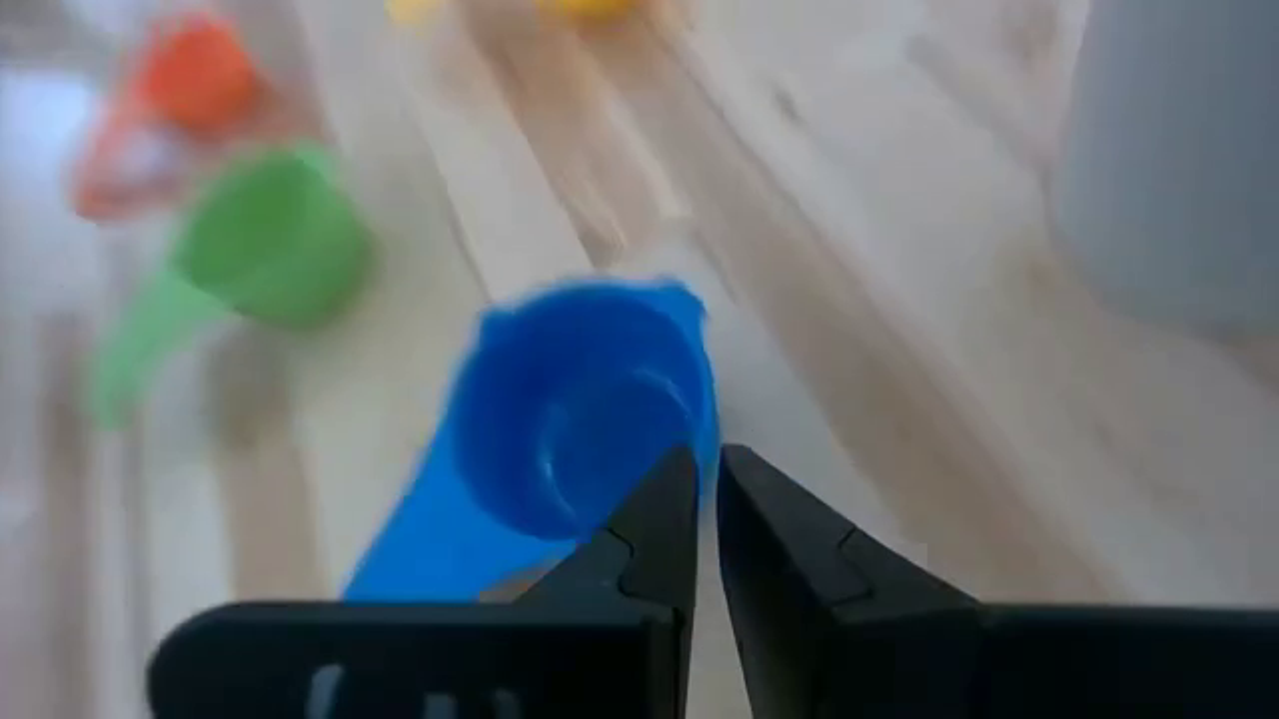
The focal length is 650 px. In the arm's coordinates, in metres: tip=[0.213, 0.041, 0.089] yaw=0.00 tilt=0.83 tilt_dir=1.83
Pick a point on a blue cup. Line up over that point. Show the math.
Blue cup: pixel (570, 428)
Going straight down, the gripper lands at: (771, 560)
Gap right in the picture ≈ -0.061 m
Gap up in the picture ≈ 0.043 m
Picture right, in the arm's axes = (cos(yaw), sin(yaw)) = (cos(0.00), sin(0.00)) = (1.000, 0.000)
Picture up, in the arm's axes = (-sin(yaw), cos(yaw)) = (0.000, 1.000)
Move = gap right · picture right + gap up · picture up = -0.061 · (1.000, 0.000) + 0.043 · (0.000, 1.000) = (-0.061, 0.043) m
Target = tip + move = (0.213, 0.041) + (-0.061, 0.043) = (0.152, 0.084) m
Length of the move = √((-0.061)² + 0.043²) = 0.075 m
Lined up before the move (within 0.02 m)? 0.075 ≥ 0.02, so no
